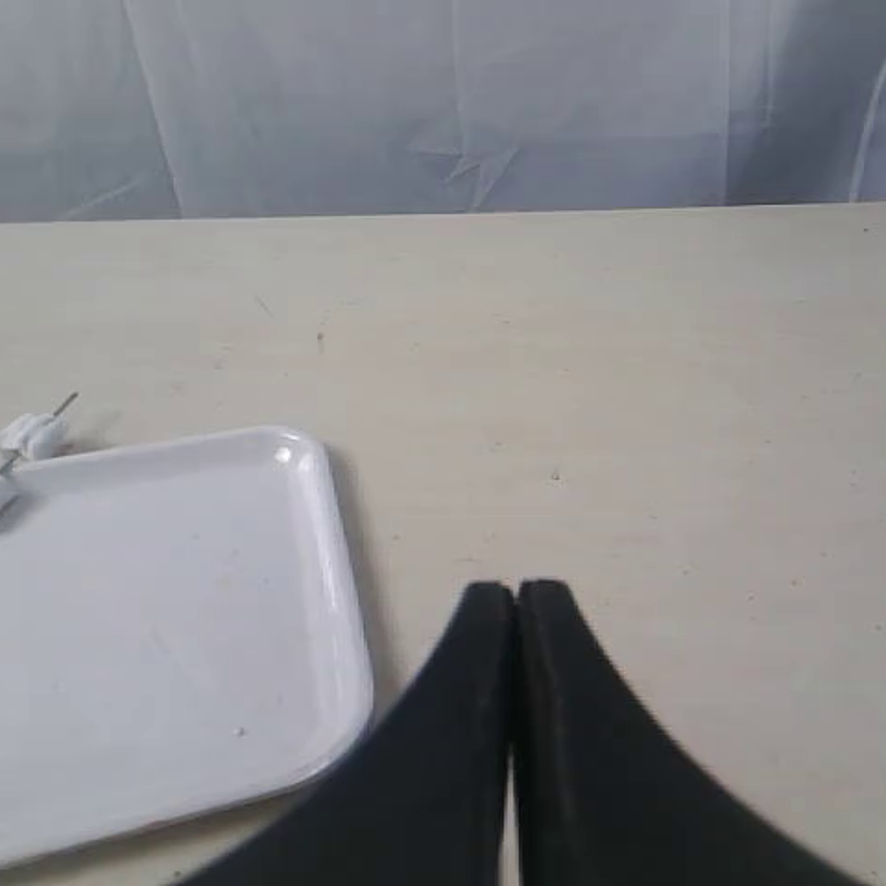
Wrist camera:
Prompt: Are the gripper fingertips closer than 6 in to the bare metal skewer? Return a boolean.
Response: False

Prompt: what correction lines the end effector up with the glossy white rectangular plastic tray located at <152, 656>? horizontal and vertical
Report lengths in inches. Reply in plain English.
Response: The offset is 5.1 in left and 5.0 in down.

Prompt: Along the direction of approach, how far does the glossy white rectangular plastic tray located at <152, 656> lie ahead of the tips? Report lengths in inches. Reply in plain English.
Response: Still 7.0 in.

